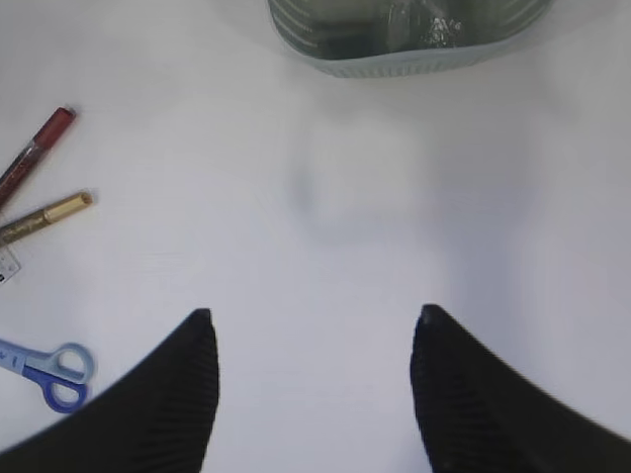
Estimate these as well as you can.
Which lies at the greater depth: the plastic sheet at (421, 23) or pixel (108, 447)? the plastic sheet at (421, 23)
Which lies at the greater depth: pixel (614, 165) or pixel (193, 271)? pixel (193, 271)
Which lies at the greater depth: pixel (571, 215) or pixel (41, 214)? pixel (41, 214)
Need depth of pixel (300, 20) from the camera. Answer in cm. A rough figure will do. 32cm
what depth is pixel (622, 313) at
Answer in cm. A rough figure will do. 33cm
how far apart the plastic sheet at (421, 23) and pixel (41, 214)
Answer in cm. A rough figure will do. 31cm
